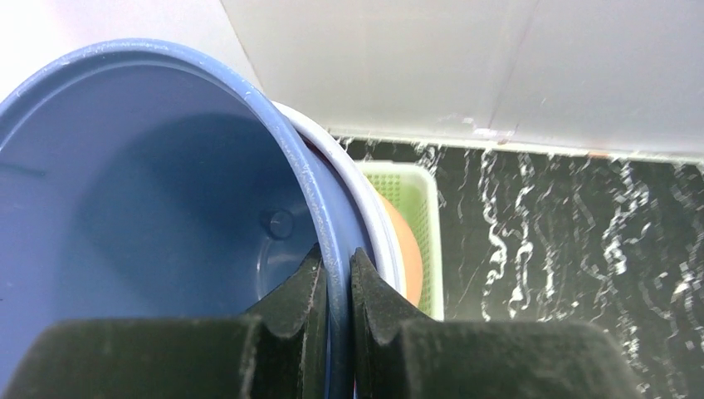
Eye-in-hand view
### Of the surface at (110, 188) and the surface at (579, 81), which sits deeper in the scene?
The surface at (579, 81).

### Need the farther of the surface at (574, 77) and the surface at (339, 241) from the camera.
The surface at (574, 77).

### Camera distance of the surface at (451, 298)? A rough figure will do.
Approx. 54 cm.

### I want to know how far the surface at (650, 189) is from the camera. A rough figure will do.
Approx. 57 cm.

